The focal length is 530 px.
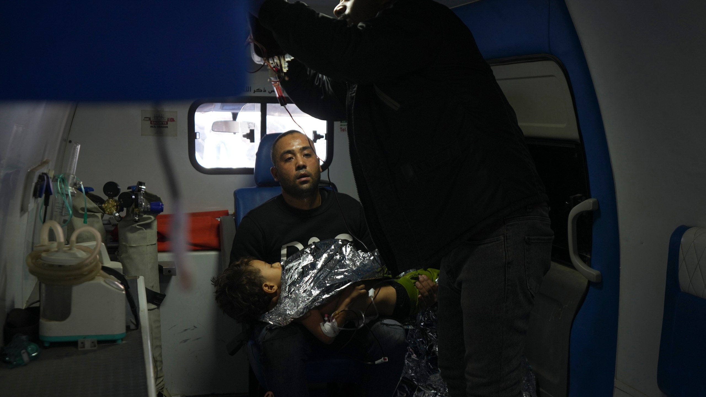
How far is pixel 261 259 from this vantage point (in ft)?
8.87

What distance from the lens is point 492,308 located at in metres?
1.30

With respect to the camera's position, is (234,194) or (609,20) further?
(234,194)

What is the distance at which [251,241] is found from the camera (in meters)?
2.70

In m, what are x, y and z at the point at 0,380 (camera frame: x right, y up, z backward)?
(-0.81, -0.42, -1.22)

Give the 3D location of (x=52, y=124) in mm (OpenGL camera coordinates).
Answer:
(-1090, 269, -1915)

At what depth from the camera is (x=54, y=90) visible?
549mm

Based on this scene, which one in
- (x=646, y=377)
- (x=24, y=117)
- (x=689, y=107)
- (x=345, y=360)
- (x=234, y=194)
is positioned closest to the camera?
(x=24, y=117)

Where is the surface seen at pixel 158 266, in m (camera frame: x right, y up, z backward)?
(-1.04, -0.36, -2.80)

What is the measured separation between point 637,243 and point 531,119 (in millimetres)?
811

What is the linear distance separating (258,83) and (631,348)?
101 inches

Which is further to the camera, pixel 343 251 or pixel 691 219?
pixel 343 251

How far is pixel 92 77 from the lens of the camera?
547 mm

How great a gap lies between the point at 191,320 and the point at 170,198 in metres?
0.83

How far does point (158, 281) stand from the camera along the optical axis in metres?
2.85

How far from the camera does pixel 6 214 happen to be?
1.50 metres

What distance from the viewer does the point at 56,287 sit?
1404 millimetres

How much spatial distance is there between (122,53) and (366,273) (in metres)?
1.94

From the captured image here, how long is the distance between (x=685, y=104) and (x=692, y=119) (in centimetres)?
5

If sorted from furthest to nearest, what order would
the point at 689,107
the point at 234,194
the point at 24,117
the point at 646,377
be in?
the point at 234,194 > the point at 646,377 > the point at 689,107 > the point at 24,117

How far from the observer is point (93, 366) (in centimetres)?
132

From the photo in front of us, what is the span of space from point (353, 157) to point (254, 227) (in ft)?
4.68

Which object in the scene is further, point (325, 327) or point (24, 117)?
point (325, 327)
